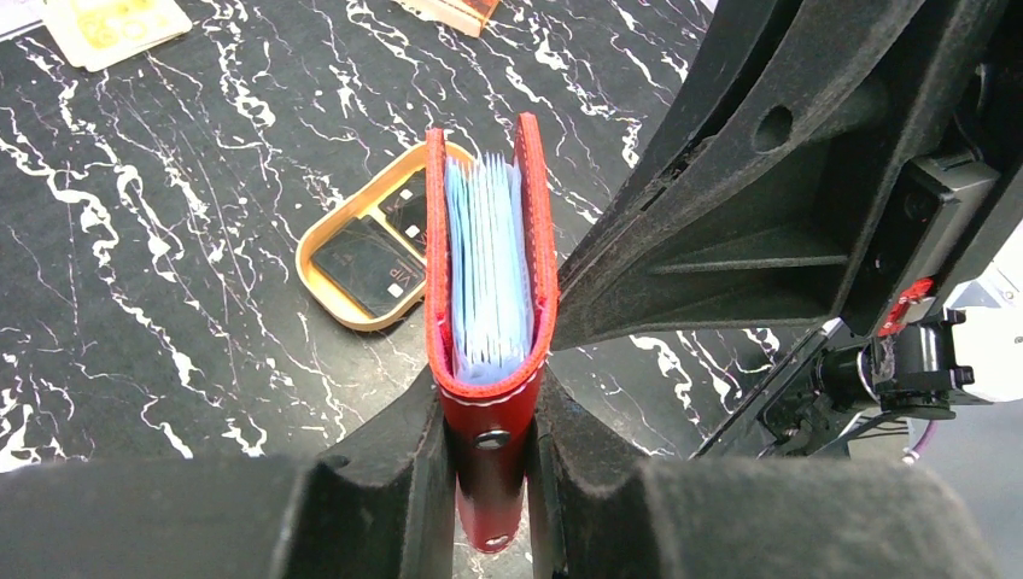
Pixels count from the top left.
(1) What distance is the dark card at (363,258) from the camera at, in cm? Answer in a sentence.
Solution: The dark card at (363,258) has a depth from the camera of 46 cm.
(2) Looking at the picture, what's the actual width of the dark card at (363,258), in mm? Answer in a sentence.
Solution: The physical width of the dark card at (363,258) comes out to 84 mm.
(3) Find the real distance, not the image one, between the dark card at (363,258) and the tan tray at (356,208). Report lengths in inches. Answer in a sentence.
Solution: The distance separating the dark card at (363,258) and the tan tray at (356,208) is roughly 2 in.
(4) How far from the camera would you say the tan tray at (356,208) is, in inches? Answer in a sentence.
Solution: The tan tray at (356,208) is at a depth of 19 in.
